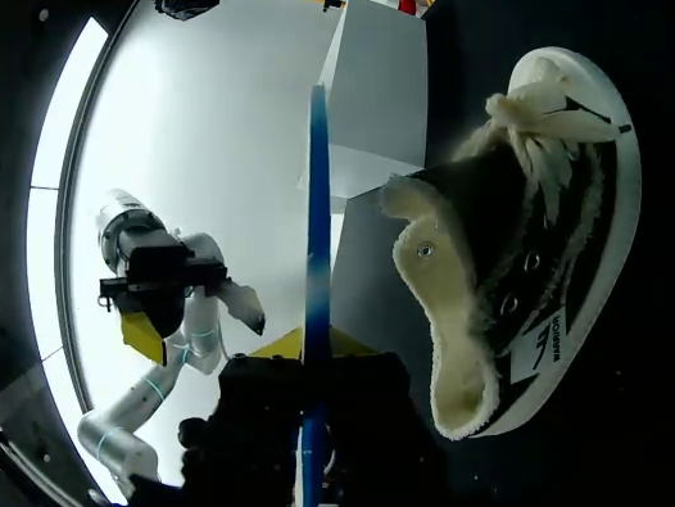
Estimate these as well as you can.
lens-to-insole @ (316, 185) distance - 0.1 m
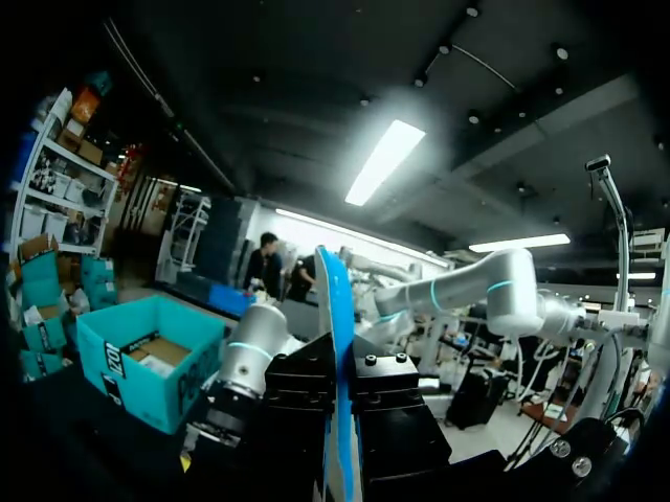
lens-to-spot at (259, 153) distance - 3.5 m
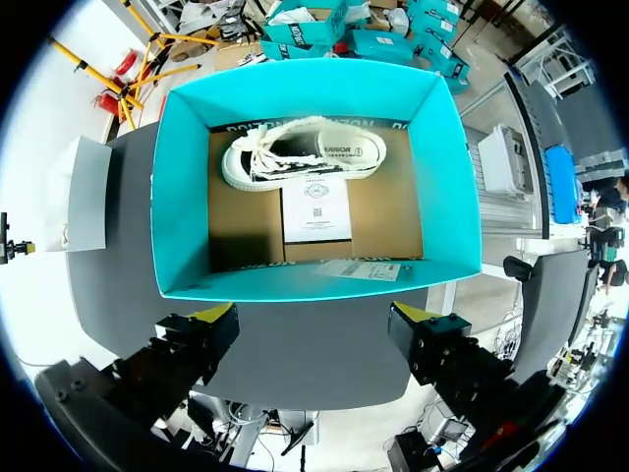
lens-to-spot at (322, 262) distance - 0.3 m
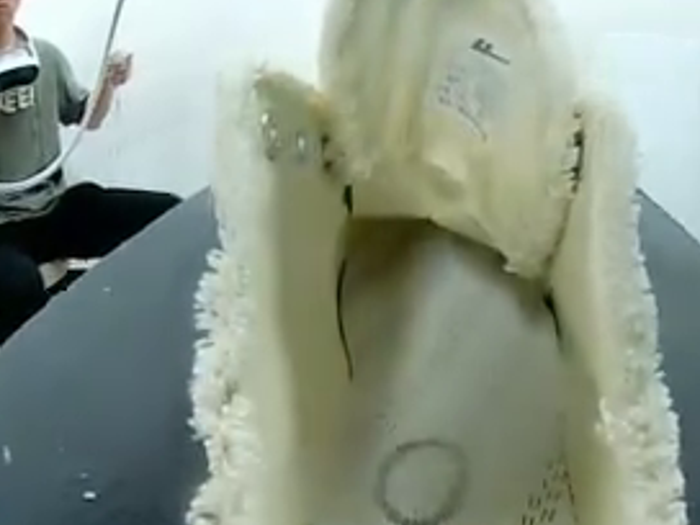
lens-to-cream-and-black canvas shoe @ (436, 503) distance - 0.1 m
